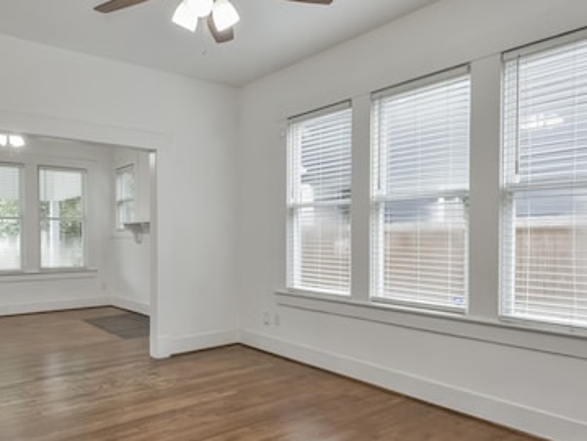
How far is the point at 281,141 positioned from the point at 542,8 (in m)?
2.33

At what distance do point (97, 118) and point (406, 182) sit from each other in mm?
2722

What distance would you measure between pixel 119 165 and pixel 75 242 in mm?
1469

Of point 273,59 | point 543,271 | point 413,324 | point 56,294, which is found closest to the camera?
point 543,271

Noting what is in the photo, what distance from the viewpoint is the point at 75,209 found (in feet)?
23.6

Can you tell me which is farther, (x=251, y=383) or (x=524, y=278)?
(x=251, y=383)

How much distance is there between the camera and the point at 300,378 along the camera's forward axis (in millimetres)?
3934

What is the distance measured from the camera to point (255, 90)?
16.3 ft

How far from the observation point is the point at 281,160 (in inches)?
184

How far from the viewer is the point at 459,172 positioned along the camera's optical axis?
3402 mm

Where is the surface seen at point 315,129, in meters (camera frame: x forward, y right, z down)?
(4.44, 0.18, -0.84)

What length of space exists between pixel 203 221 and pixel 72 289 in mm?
3605

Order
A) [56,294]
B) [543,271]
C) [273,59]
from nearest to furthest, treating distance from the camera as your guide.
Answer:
[543,271]
[273,59]
[56,294]

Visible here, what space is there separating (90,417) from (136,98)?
287cm

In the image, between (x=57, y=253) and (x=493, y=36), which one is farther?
(x=57, y=253)

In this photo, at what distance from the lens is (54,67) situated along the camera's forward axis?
3742mm

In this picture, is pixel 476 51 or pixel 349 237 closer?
pixel 476 51

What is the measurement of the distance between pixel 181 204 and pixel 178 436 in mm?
2502

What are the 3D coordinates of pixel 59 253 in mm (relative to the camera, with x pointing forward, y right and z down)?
(6973, -3821, 541)

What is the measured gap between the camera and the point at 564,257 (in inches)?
115

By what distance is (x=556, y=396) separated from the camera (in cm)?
289

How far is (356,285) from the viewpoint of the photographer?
3.96m

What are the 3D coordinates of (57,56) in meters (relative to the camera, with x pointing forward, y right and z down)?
(3.77, -2.04, -1.41)
